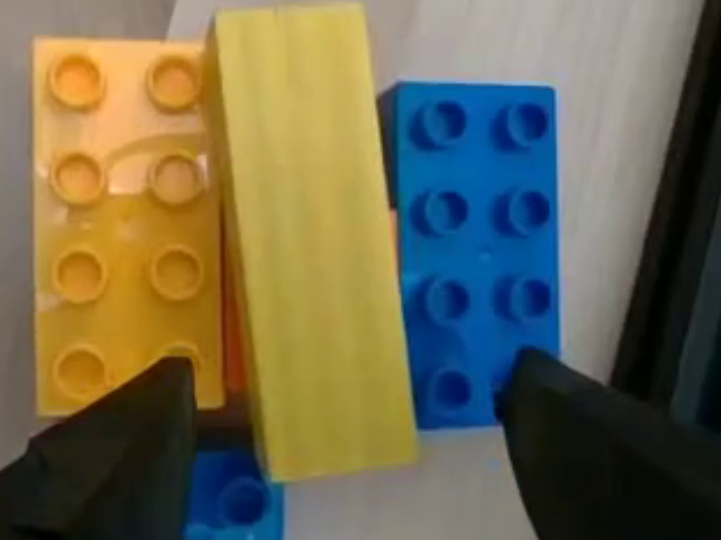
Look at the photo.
The spot at (328, 392) lies at roughly 11.4 cm from the camera.
Along the camera's viewing axis, the yellow block near (316, 235) is 11.3 cm out.
The depth at the spot at (170, 362) is 9.8 cm.
Of the spot at (399, 219) and the spot at (476, 462), the one in front from the camera's view is the spot at (399, 219).
The distance separating the spot at (399, 219) and the yellow block near (316, 235) is roughly 2.6 cm.
From the viewpoint of this photo, the spot at (226, 91) is 10.9 cm away.
